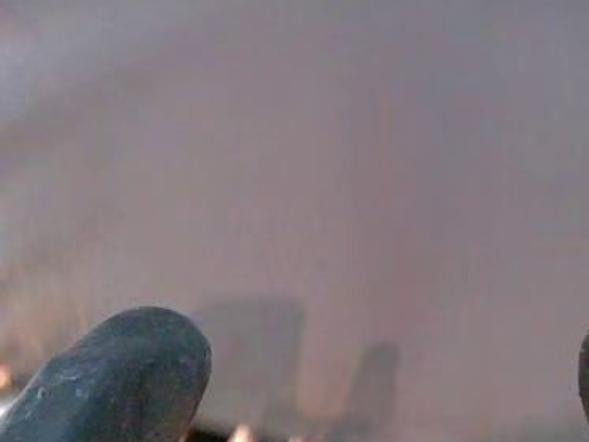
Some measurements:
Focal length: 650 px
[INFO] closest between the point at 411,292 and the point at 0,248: The point at 411,292.
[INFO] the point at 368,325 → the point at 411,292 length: 2.8 centimeters.
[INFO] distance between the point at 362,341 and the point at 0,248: 21.2 centimeters.
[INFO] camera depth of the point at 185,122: 24.9 centimeters.
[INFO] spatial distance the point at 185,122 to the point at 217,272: 7.0 centimeters.
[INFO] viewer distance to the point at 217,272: 28.4 centimeters.
